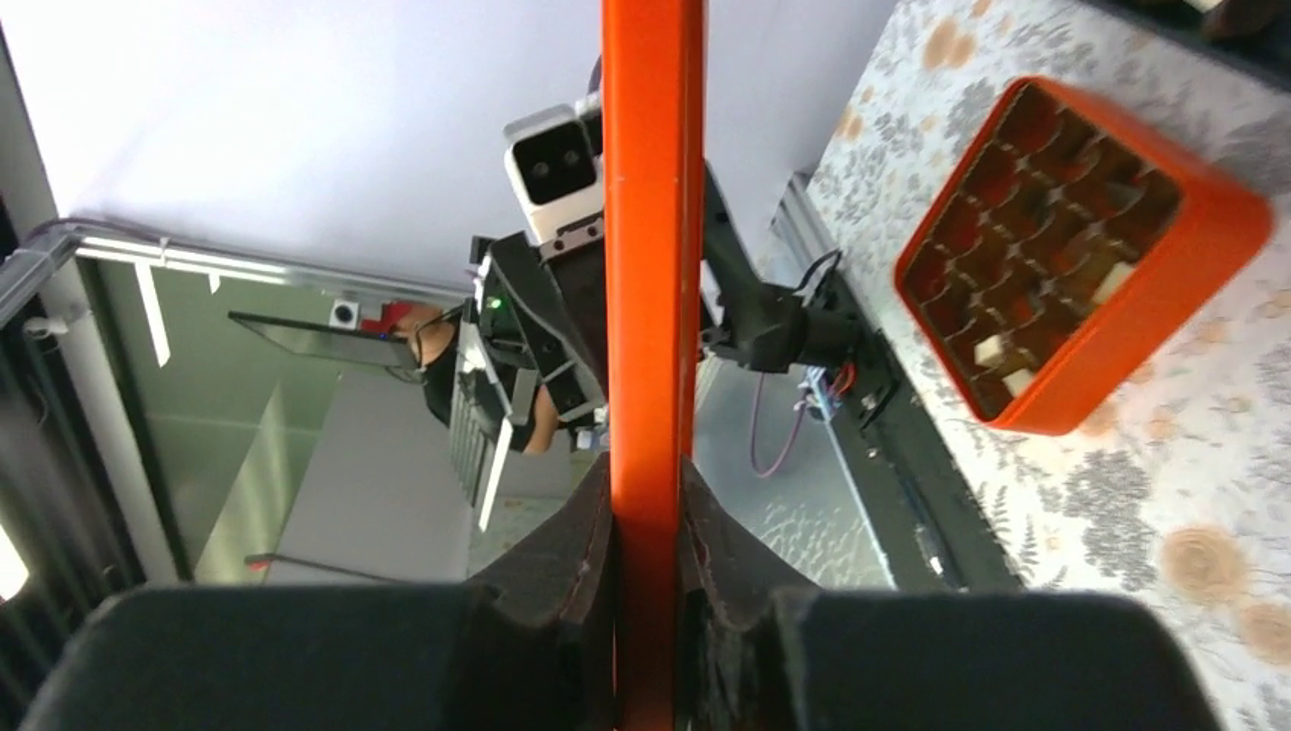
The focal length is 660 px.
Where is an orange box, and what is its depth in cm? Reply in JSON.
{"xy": [1087, 232], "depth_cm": 42.1}
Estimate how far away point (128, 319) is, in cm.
274.8
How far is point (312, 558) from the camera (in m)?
2.25
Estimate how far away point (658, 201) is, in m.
0.09
